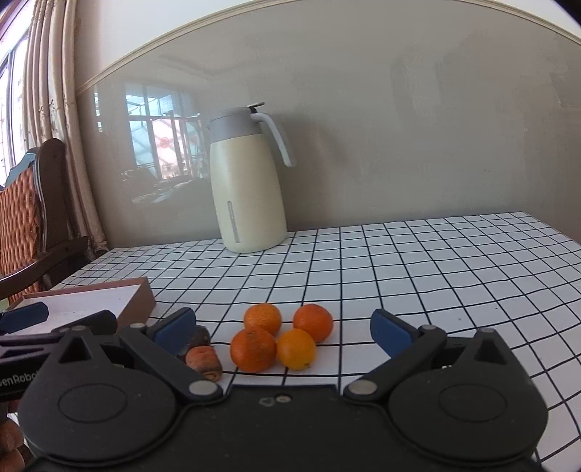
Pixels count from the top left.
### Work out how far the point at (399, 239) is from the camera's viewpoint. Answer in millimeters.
About 453 millimeters.

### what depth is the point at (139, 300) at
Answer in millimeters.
About 317 millimeters.

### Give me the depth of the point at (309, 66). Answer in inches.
About 19.1 inches.

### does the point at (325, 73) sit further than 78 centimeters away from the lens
No.

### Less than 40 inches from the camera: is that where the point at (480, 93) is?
Yes.

